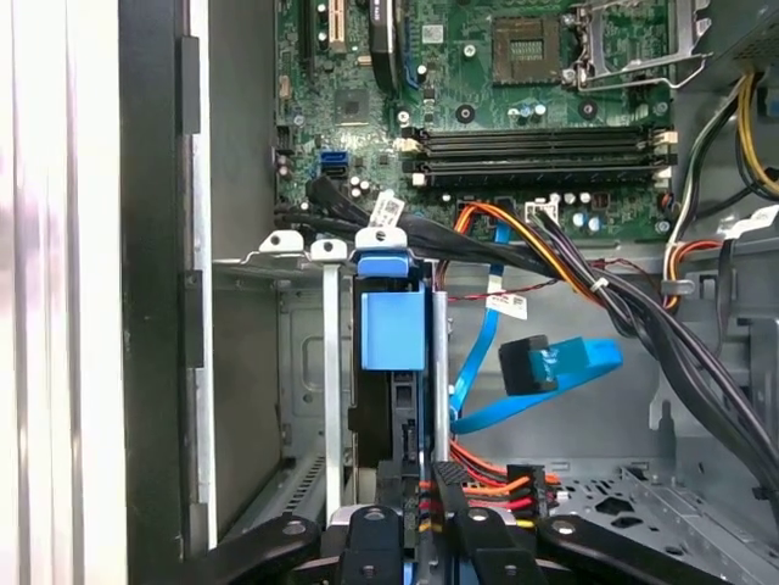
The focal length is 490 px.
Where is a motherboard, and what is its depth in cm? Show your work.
Location: (447, 104)
Endpoints: (276, 120), (670, 120)
Span in pixels = 670 - 276 = 394 px
True span ≈ 24.3 cm
Distance from the camera = focal length · true span / span in pixels = 490 · 24.3 / 394 = 30.2 cm
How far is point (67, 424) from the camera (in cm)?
33.8
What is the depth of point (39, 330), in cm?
33.9
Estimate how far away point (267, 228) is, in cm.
27.7
